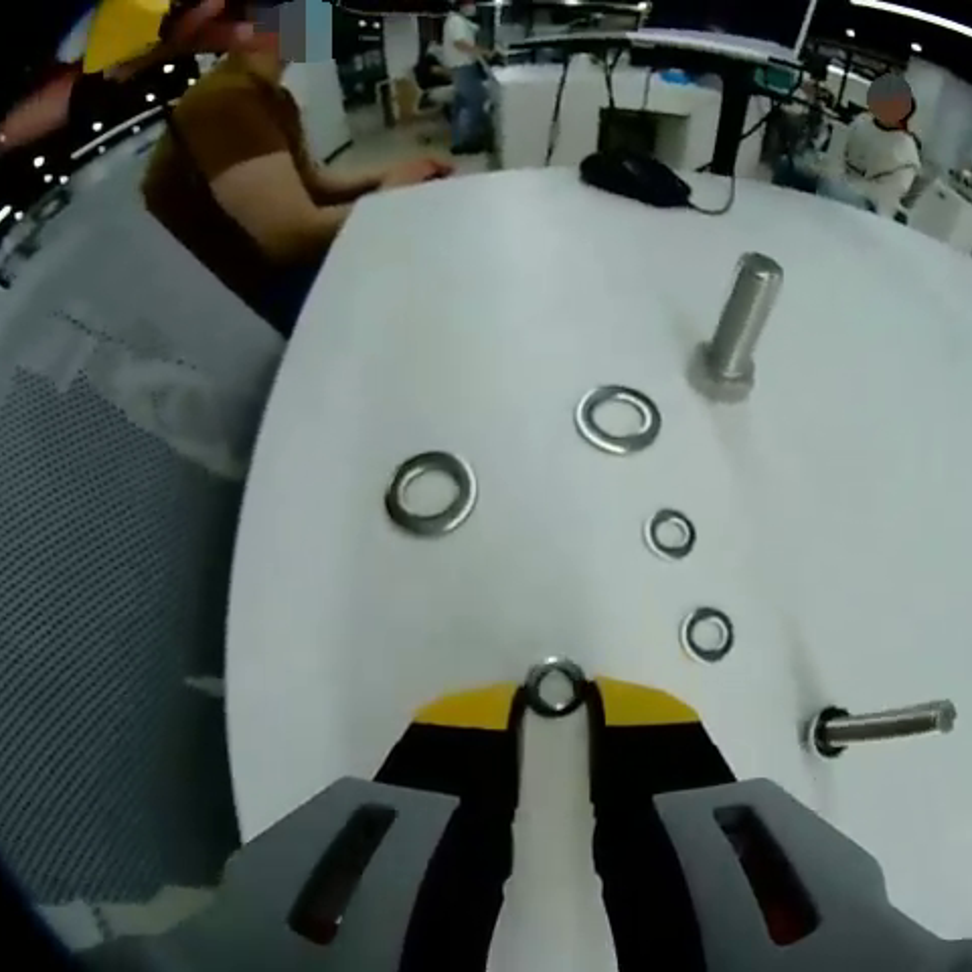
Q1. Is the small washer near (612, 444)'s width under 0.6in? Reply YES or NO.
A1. NO

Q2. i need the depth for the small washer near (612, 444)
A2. 6.6in

